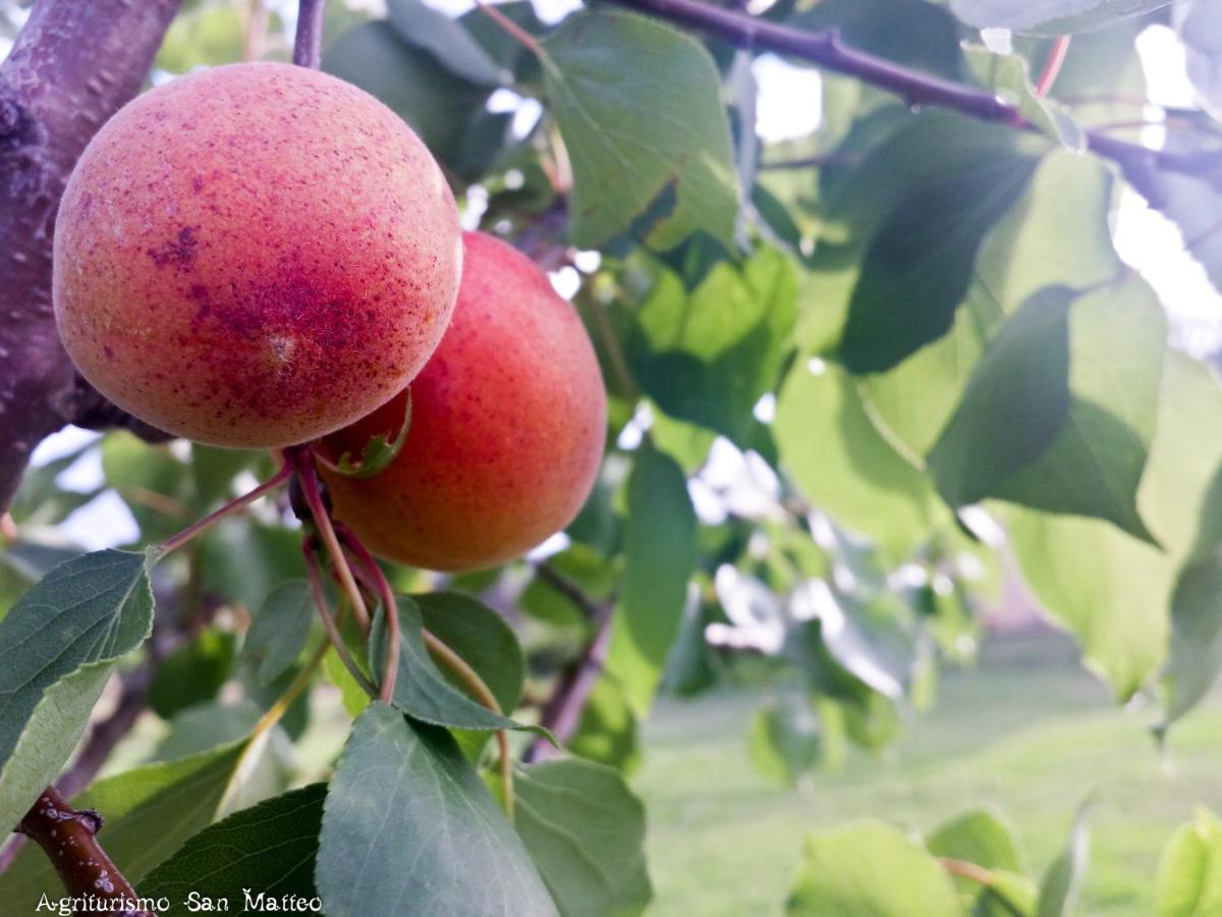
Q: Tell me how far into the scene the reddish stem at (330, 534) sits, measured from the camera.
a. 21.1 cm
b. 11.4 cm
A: a.
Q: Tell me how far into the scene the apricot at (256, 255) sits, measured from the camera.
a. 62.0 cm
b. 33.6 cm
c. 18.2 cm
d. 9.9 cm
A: c.
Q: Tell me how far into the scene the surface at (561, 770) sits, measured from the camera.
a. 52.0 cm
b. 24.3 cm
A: b.
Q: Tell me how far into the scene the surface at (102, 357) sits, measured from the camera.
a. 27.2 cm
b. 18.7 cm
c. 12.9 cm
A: b.
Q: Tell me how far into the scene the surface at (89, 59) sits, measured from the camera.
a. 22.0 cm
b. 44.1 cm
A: a.
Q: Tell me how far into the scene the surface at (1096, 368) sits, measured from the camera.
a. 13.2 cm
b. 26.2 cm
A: b.
